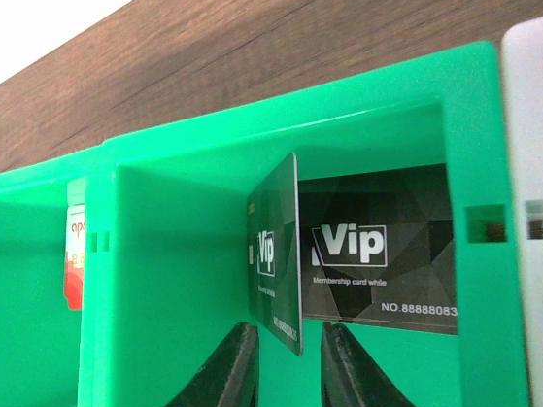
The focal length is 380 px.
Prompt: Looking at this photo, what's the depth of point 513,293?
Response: 6.3 cm

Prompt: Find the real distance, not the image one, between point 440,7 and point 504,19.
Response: 2.5 cm

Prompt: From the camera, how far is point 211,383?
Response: 6.2 cm

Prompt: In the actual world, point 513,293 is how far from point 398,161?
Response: 7.1 cm

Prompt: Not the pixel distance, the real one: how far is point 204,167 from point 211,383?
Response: 8.1 cm

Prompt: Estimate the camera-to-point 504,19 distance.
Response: 13.8 cm

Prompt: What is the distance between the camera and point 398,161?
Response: 12.7 cm

